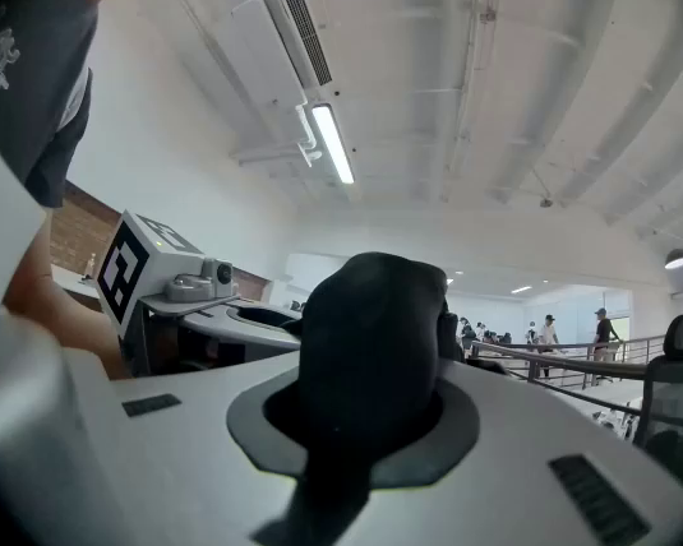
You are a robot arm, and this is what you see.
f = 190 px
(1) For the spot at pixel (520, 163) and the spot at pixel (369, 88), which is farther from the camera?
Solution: the spot at pixel (520, 163)
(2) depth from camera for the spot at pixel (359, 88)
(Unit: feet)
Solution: 5.1 feet
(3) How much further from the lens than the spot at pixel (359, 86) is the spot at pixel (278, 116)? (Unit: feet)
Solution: 1.0 feet
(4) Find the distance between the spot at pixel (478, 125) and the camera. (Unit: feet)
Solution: 5.4 feet
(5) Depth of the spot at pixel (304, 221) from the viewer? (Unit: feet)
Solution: 13.0 feet
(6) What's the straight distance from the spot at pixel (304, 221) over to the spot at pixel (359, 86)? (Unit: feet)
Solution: 9.1 feet
